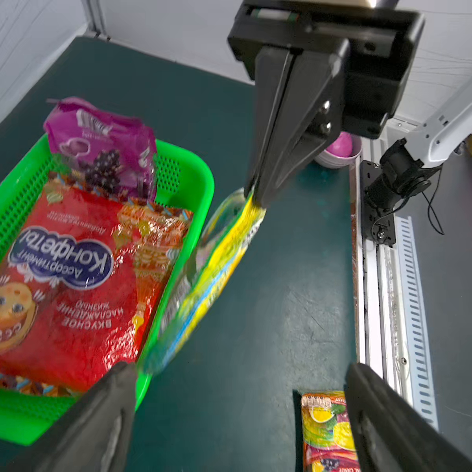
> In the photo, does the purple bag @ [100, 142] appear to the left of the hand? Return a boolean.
true
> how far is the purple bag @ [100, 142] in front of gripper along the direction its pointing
about 12.2 inches
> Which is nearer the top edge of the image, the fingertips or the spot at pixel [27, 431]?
the fingertips
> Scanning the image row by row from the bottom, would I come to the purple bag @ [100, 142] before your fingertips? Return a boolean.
false
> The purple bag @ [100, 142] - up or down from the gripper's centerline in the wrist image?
up
